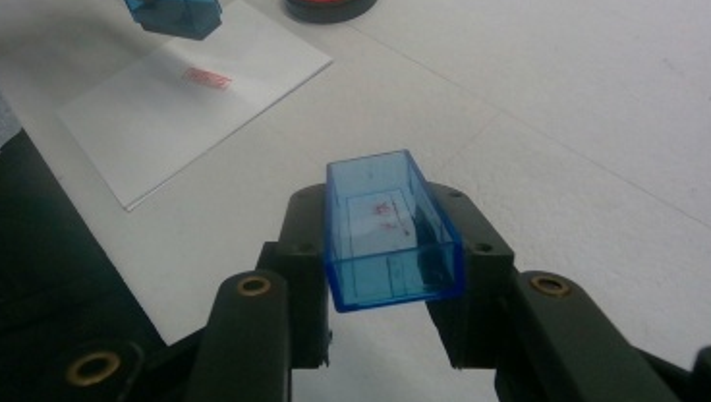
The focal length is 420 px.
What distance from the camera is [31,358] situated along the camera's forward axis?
0.630 ft

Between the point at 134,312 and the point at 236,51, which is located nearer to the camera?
the point at 134,312

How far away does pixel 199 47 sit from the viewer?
28.0cm

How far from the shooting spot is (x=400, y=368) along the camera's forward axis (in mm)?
167

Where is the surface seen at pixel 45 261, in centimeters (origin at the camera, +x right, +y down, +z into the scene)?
(-15.8, 3.1, 20.7)

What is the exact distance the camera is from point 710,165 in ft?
0.662

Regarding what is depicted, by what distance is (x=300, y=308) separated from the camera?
7.8 centimetres

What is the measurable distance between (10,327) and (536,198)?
25.5 centimetres

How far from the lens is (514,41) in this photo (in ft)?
0.839

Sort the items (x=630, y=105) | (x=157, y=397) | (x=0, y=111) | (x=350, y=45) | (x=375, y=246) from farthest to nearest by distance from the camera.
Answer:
(x=0, y=111), (x=350, y=45), (x=630, y=105), (x=375, y=246), (x=157, y=397)

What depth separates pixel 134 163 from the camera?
0.232m

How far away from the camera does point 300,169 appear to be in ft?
0.724

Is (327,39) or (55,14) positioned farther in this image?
(55,14)

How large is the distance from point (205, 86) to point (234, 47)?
3.8 centimetres

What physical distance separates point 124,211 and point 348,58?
0.516 ft

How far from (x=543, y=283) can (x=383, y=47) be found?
220 millimetres

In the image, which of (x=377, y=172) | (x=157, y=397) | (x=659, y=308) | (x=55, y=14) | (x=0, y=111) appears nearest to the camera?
(x=157, y=397)

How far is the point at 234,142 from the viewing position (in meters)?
0.234

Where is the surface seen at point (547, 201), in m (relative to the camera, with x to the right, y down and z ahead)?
(0.089, 0.000, 0.199)

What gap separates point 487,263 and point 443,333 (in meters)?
0.022

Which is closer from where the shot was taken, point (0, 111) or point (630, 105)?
point (630, 105)

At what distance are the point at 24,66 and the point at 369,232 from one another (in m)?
0.330

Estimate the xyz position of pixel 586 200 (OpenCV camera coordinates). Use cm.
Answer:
(10.6, 0.0, 19.8)
